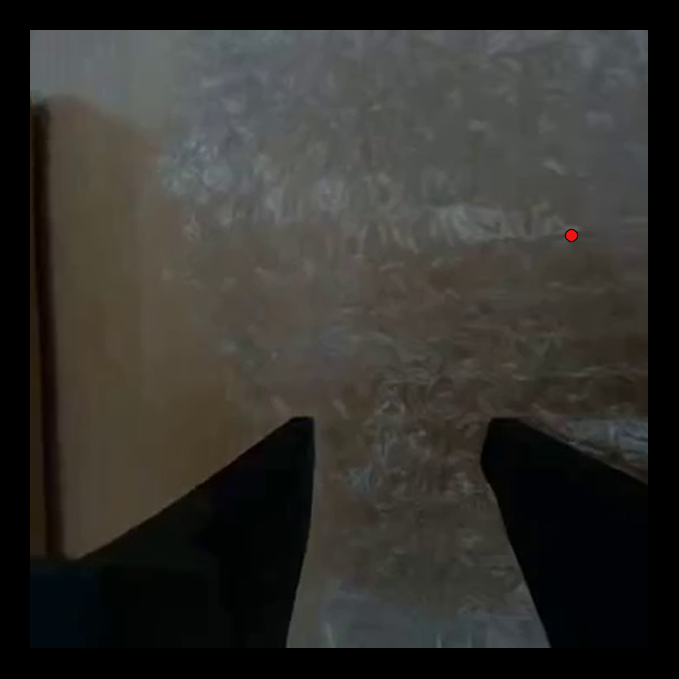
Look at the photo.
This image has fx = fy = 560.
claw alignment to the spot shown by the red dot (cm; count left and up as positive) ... [-3.0, 3.9]
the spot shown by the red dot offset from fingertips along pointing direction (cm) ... 0.6
